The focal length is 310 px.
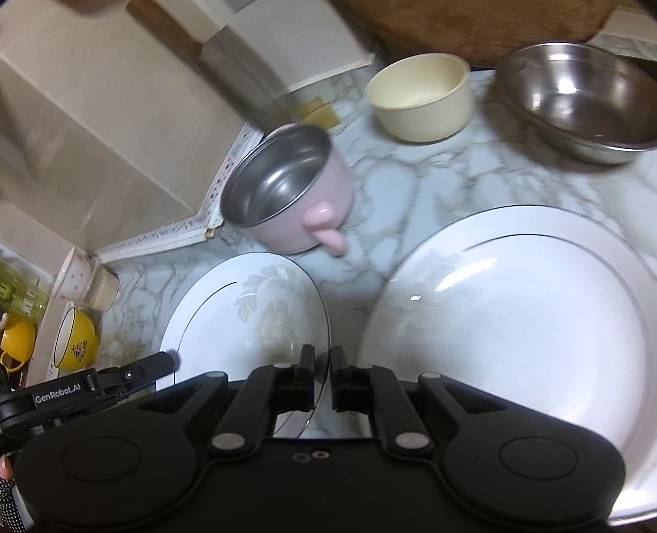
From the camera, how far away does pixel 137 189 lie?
0.895 ft

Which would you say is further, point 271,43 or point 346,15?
point 271,43

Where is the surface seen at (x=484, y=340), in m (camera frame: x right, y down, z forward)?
(0.102, 0.047, 0.181)

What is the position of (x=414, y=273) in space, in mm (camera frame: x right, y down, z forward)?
(57, 4, 202)

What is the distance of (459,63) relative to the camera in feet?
0.816

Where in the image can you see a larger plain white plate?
[516, 342]

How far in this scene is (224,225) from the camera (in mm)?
315

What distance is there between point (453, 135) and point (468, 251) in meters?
0.155

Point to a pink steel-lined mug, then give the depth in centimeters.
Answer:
(286,182), 32.1 centimeters

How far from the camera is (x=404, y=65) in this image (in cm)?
29.6

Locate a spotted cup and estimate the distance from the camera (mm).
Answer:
(76,279), 443 mm

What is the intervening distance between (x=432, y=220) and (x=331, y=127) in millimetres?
221

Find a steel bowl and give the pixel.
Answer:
[579, 99]

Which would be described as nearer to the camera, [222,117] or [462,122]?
[462,122]

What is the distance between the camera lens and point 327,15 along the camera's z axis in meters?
0.287

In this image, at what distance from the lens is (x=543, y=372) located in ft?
0.506

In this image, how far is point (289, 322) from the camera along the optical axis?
0.183 m

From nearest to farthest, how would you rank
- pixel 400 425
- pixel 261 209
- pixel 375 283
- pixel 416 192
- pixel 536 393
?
pixel 400 425 < pixel 536 393 < pixel 375 283 < pixel 416 192 < pixel 261 209

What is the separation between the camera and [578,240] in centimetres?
15.7

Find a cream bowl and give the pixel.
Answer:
(420, 99)

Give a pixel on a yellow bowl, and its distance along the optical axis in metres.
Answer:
[75, 342], 0.414 metres

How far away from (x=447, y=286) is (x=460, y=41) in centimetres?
30.4

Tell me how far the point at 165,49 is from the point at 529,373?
0.445 metres
